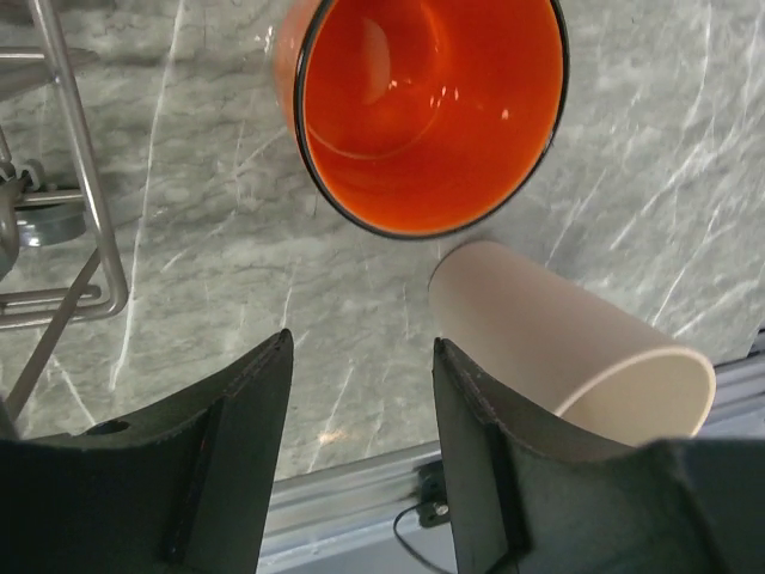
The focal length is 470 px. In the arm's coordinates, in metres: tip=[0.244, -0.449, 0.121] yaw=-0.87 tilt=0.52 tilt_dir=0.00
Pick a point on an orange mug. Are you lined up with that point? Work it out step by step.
Orange mug: at (430, 108)
Where the gripper would land: (298, 231)
Error right in the image: about 0.062 m
Error up in the image: about 0.059 m
Image right, in the arm's axes = (cos(yaw), sin(yaw)) = (cos(-0.87), sin(-0.87)) = (0.645, -0.764)
Image up, in the arm's axes = (-sin(yaw), cos(yaw)) = (0.764, 0.645)
Move = error right * image right + error up * image up = 0.062 * (0.645, -0.764) + 0.059 * (0.764, 0.645) = (0.085, -0.009) m
Target = tip + move = (0.244, -0.449) + (0.085, -0.009) = (0.329, -0.458) m
Distance to move = sqrt(0.085^2 + (-0.009)^2) = 0.085 m
Lined up (within 0.02 m)? 0.085 >= 0.02, so no
